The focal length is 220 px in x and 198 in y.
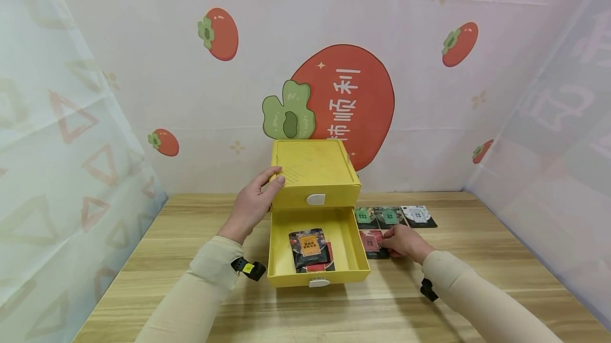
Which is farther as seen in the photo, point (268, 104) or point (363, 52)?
point (268, 104)

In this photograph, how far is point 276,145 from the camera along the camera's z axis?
1.884 ft

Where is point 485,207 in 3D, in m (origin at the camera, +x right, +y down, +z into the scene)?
(0.553, 0.126, 0.714)

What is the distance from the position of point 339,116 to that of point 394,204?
1.180 ft

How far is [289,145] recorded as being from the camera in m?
0.571

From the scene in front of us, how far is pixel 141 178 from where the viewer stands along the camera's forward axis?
0.627m

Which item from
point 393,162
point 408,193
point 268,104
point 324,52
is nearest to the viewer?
point 324,52

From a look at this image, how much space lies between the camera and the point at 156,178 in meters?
0.693

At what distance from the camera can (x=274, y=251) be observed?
1.581 feet

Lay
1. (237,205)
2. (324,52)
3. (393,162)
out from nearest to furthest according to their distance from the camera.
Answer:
(237,205), (324,52), (393,162)

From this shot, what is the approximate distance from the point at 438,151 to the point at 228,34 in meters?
0.633

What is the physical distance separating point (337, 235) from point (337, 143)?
0.257m

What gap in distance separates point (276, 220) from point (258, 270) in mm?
161

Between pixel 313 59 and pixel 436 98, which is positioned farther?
pixel 436 98

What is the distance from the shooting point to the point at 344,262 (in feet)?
1.533

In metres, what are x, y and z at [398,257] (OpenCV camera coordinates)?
(0.214, 0.237, 0.553)

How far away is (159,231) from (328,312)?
0.476 metres

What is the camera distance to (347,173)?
19.09 inches

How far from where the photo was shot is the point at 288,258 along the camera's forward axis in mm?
472

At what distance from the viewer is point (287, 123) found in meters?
0.575

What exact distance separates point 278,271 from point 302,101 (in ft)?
1.380

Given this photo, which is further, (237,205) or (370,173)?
(370,173)

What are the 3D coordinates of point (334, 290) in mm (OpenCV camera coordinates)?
(51, 287, 484)
